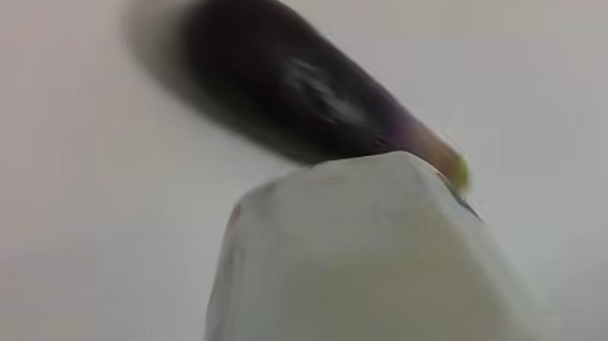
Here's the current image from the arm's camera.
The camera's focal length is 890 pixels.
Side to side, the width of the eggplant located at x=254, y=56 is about 4.0 centimetres.
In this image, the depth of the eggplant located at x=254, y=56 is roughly 33.7 centimetres.
